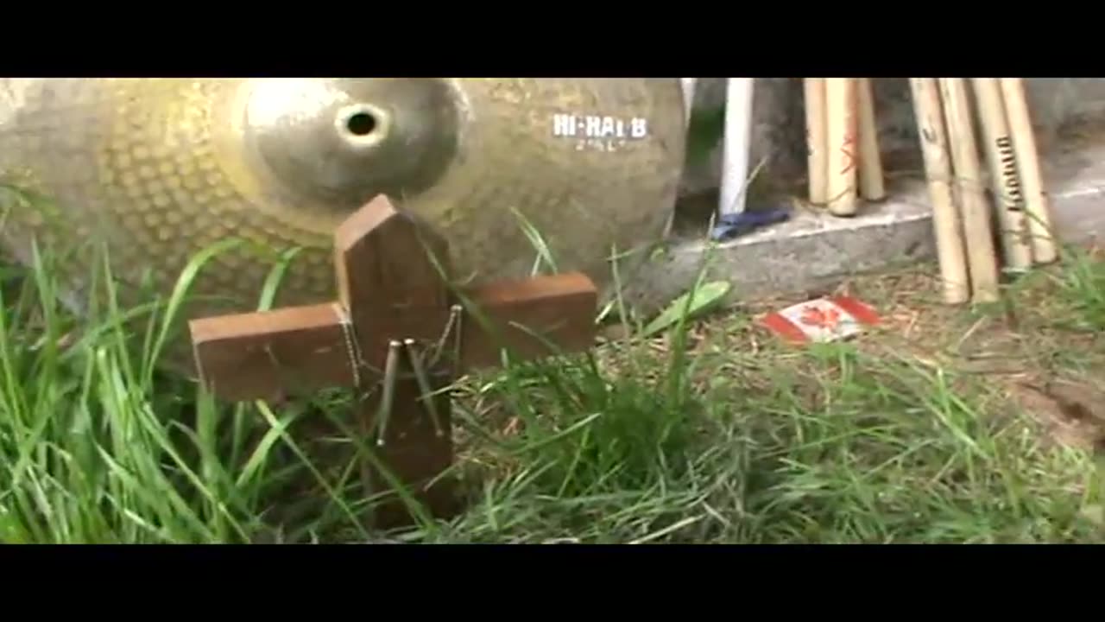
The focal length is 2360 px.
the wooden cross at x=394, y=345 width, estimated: 0.6 feet.
